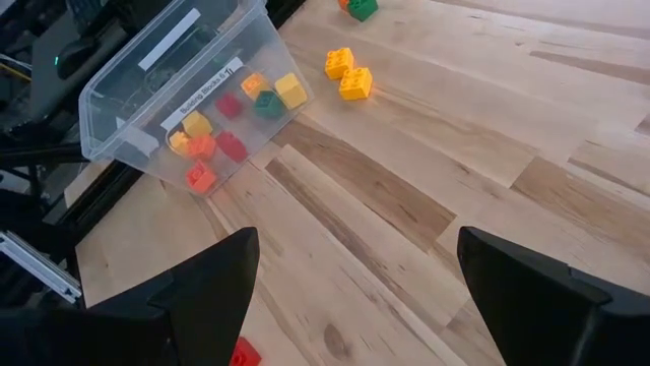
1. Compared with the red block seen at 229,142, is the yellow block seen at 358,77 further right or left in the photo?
Right
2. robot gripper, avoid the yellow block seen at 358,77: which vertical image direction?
Down
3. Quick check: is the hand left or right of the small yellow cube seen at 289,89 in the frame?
Right
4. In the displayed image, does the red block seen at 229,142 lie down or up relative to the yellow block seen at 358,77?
Down
